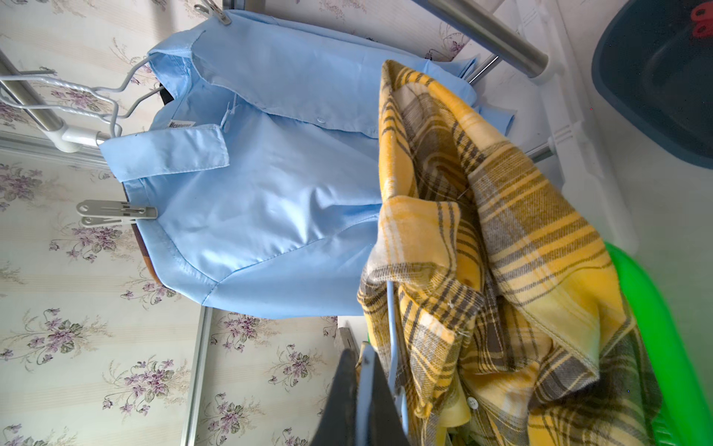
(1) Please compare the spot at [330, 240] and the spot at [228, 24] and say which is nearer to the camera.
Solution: The spot at [330, 240].
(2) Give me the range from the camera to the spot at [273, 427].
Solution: The camera is 72.1 cm from the spot at [273, 427].
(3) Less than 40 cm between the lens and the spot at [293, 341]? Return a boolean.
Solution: false
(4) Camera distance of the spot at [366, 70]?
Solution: I'd say 41.5 cm.
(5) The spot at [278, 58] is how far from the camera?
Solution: Depth: 38.3 cm.
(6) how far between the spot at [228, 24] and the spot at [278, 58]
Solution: About 7.9 cm, straight-line.
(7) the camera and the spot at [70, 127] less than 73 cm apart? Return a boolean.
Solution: true
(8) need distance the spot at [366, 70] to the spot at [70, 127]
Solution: Somewhere around 44.0 cm.
